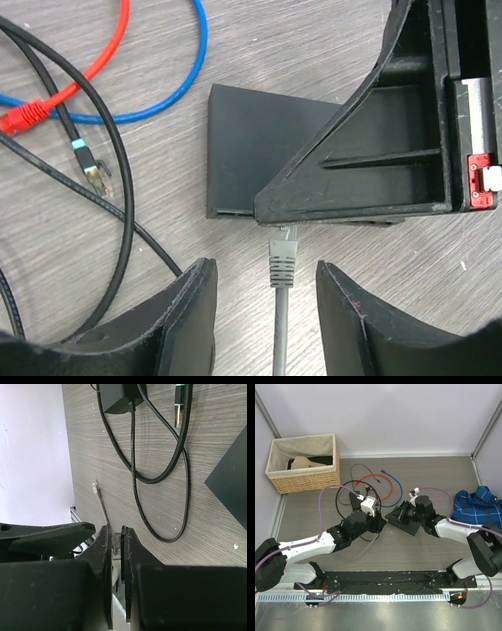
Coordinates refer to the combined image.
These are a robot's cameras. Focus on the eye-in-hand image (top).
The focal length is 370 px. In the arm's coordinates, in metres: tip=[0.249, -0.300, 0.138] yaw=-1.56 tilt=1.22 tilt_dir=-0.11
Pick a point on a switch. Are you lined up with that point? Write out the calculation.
Switch: at (256, 149)
Spot straight below the gripper: (214, 304)
Error right in the picture ≈ 0.020 m
Error up in the picture ≈ 0.110 m
Picture right, in the arm's axes = (cos(yaw), sin(yaw)) = (cos(-1.56), sin(-1.56)) = (0.011, -1.000)
Picture up, in the arm's axes = (-sin(yaw), cos(yaw)) = (1.000, 0.011)
Move = error right · picture right + error up · picture up = 0.020 · (0.011, -1.000) + 0.110 · (1.000, 0.011) = (0.110, -0.019) m
Target = tip + move = (0.249, -0.300) + (0.110, -0.019) = (0.359, -0.319) m
Length of the move = √(0.110² + (-0.019)²) = 0.112 m
Lined up (within 0.02 m)? 0.112 ≥ 0.02, so no
